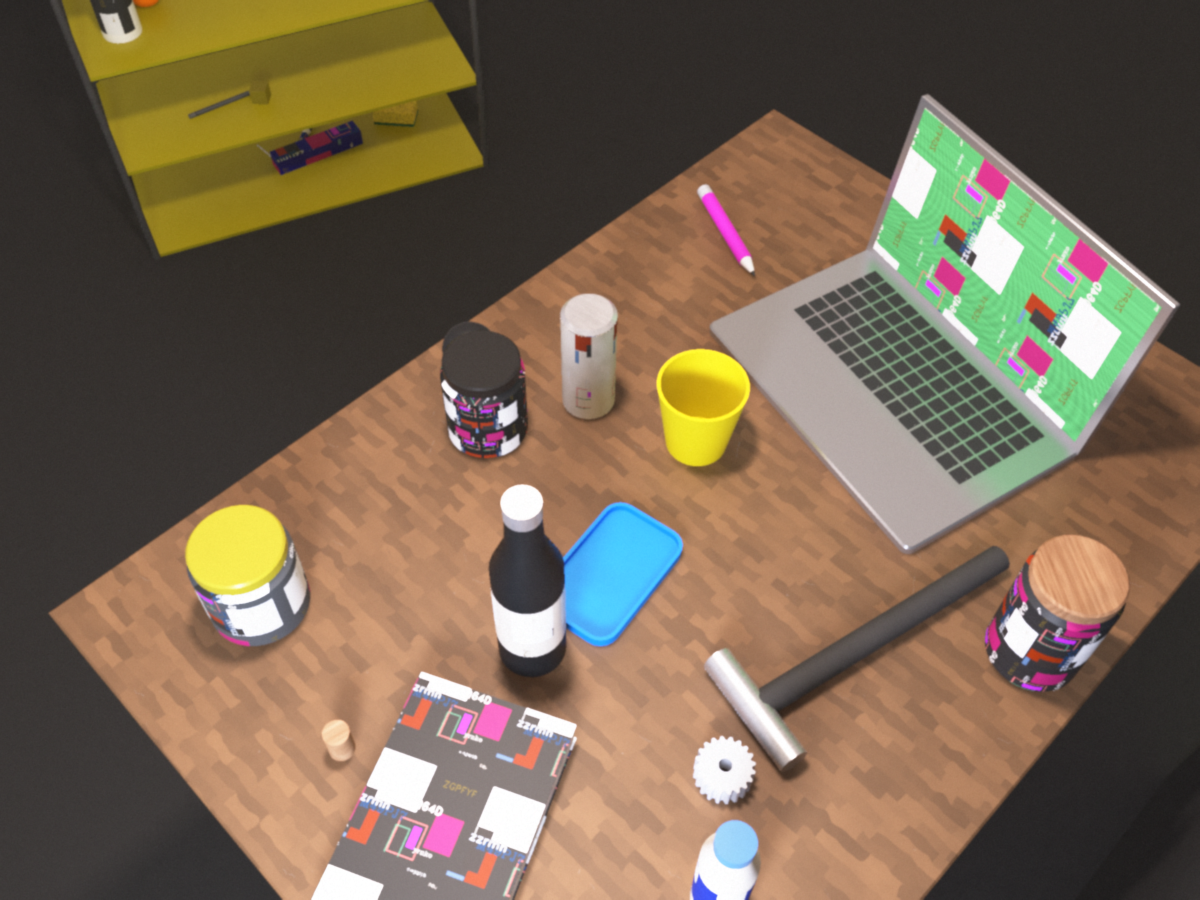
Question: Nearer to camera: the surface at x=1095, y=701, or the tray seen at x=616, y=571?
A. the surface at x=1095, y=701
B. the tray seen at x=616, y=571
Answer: B

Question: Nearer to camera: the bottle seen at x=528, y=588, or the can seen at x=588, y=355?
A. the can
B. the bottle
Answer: B

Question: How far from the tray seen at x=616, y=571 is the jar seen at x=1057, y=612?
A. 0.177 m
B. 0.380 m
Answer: B

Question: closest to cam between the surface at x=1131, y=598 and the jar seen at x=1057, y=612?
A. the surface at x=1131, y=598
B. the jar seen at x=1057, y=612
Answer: B

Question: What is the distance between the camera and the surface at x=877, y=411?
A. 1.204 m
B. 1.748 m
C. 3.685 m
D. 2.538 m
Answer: A

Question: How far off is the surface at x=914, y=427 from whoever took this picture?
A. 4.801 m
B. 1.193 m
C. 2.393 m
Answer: B

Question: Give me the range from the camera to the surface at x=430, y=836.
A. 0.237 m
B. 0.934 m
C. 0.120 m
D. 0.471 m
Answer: B

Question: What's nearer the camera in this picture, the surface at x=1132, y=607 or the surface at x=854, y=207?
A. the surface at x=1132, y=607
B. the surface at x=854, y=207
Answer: A

